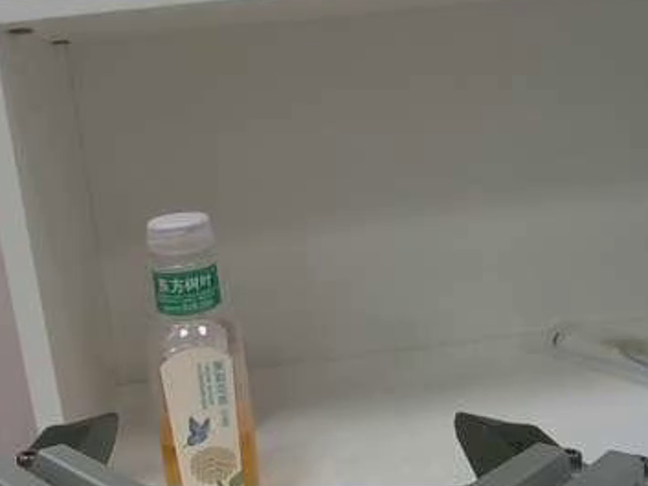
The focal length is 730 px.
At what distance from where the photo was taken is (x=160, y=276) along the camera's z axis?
0.43m

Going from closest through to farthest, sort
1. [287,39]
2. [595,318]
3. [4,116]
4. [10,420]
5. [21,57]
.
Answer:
[4,116], [21,57], [287,39], [10,420], [595,318]

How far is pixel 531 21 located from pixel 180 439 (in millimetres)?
496

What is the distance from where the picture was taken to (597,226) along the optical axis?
2.457ft

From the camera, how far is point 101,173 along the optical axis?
25.67 inches

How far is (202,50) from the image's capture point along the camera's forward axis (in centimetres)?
64.4

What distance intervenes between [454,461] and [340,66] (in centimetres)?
35.7

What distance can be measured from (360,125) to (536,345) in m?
0.28

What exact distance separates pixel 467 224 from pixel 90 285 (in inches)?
14.29

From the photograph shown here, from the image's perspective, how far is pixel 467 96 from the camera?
2.283 feet

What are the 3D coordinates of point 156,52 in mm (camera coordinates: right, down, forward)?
(-150, -170, 638)

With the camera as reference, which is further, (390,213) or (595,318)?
(595,318)

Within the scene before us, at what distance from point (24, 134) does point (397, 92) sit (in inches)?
14.11

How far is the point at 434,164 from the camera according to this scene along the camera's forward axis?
0.70 m

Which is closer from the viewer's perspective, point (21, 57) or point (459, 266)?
point (21, 57)

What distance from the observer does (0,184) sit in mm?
413

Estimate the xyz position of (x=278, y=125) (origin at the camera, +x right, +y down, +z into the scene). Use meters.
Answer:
(-0.044, -0.108, 0.671)

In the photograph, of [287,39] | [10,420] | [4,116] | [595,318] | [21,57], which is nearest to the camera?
[4,116]

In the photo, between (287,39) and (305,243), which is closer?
(287,39)

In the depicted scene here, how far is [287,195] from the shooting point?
2.254 feet

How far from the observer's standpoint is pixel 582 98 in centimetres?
71.6

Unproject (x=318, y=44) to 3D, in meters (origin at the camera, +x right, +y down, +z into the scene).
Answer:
(-0.006, -0.179, 0.661)

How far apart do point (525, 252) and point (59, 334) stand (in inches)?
18.40
